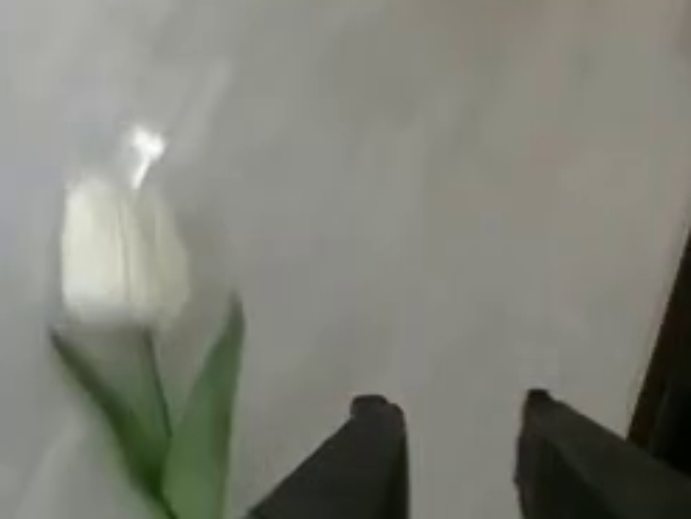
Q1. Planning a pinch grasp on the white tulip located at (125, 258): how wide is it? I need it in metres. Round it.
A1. 0.04 metres

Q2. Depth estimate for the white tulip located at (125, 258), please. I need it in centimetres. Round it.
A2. 27 centimetres

